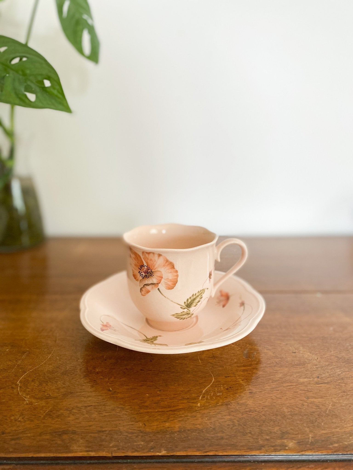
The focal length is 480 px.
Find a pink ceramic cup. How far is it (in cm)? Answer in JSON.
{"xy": [174, 271], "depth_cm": 37.7}
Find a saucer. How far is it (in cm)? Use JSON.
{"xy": [144, 337], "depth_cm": 39.2}
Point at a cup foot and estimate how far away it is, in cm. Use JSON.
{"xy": [172, 324], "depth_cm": 40.0}
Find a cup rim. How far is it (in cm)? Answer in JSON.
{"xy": [168, 250], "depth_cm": 37.2}
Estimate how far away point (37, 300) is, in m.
0.479
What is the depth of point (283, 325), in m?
0.427
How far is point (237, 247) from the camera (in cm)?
42.9
